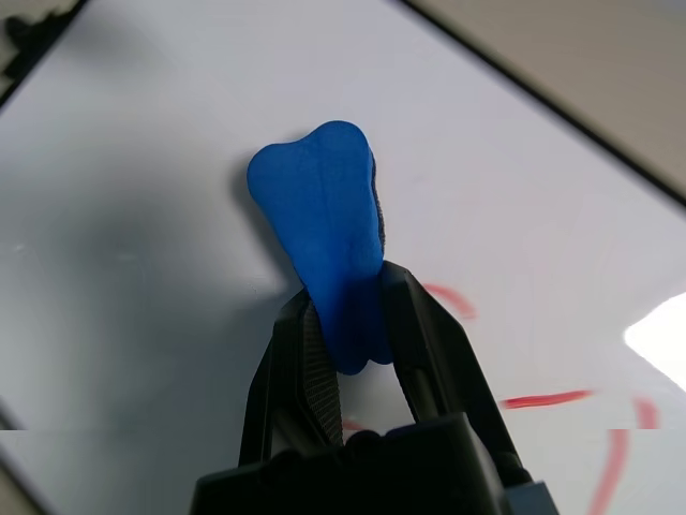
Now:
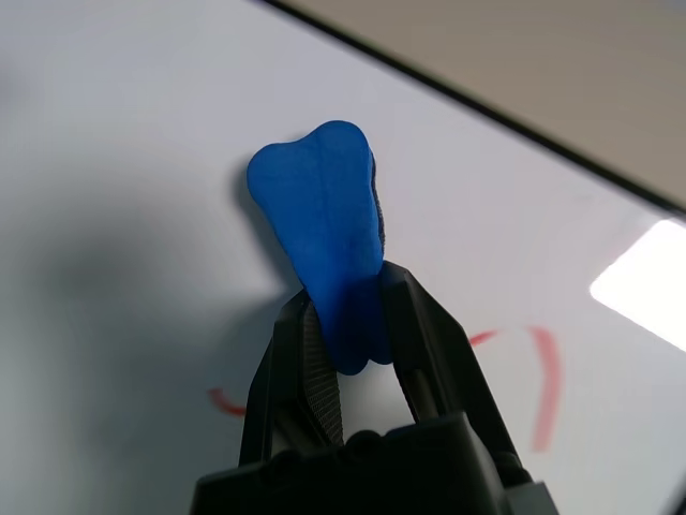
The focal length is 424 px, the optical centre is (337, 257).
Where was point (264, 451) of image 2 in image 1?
on the gripper
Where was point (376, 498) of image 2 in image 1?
on the gripper
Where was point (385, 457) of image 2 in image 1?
on the gripper
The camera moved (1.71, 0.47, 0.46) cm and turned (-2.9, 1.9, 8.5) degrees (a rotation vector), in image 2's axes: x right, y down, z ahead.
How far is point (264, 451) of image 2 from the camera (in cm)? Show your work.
Match in image 1: it moves with the camera, so can't triangulate
Depth ≈ 8.2 cm
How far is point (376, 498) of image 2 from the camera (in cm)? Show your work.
Match in image 1: it moves with the camera, so can't triangulate
Depth ≈ 6.0 cm
